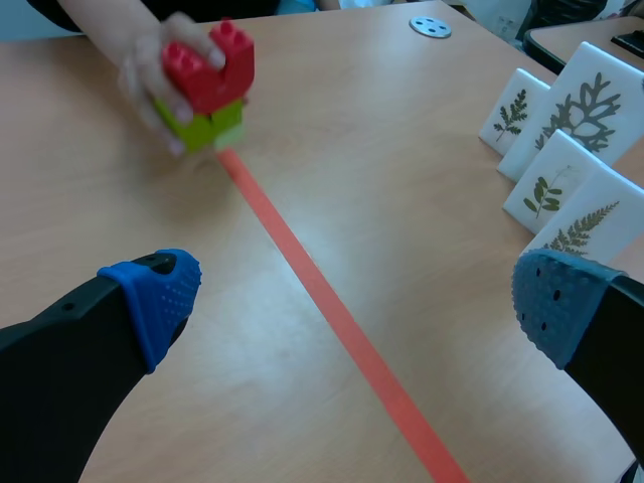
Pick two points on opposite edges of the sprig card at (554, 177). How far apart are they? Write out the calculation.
True span ≈ 9.4 cm
Edge pixels: (518, 222), (581, 145)
Span in the image = √((581 − 518)² + (222 − 145)²) = 99 px
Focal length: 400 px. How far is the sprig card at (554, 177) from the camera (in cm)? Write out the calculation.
Distance from the camera = focal length × true span / span in the image = 400 × 9.4 / 99 = 38.0 cm
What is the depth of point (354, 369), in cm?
28.6
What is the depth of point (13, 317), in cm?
27.1
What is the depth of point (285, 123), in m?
0.447
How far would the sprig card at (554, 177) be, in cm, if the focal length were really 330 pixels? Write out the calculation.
Distance from the camera = focal length × true span / span in the image = 330 × 9.4 / 99 = 31.3 cm
